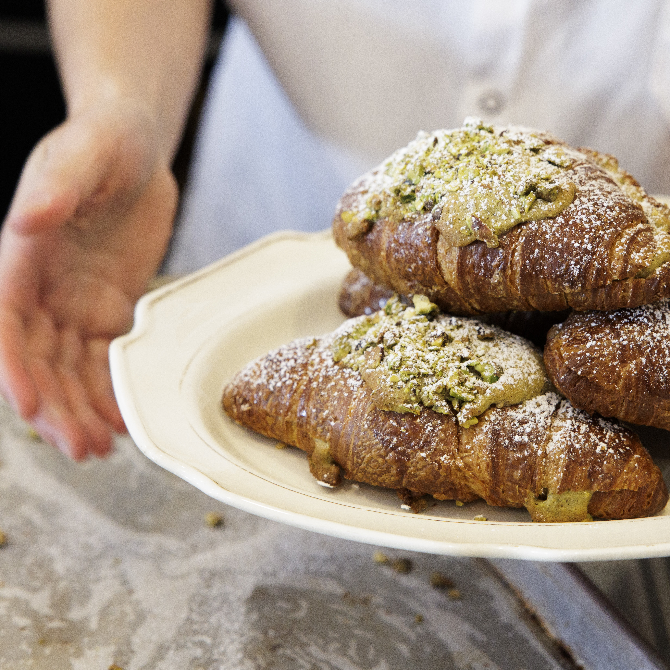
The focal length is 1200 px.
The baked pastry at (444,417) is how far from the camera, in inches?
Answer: around 16.4 in
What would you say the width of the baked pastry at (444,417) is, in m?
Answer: around 0.068 m
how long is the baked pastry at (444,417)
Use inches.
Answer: around 5.9 in
